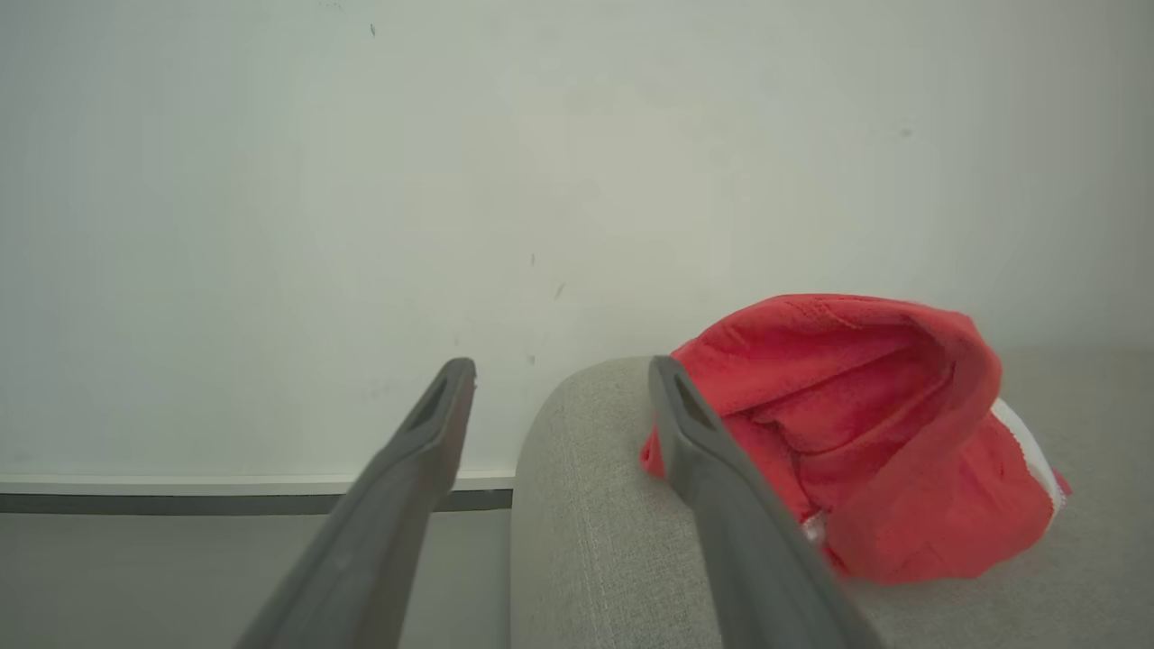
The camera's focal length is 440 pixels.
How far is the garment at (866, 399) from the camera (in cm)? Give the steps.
Real span ≈ 13.5 cm
Endpoints: (790, 295), (989, 566)
Span in pixels = √((989 − 790)² + (566 − 295)²) = 336 px
Depth = focal length × real span ÷ span in pixels = 440 × 13.5 ÷ 336 = 17.7 cm
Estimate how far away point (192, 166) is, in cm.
40.5
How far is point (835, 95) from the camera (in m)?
0.44
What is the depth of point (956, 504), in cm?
16.7
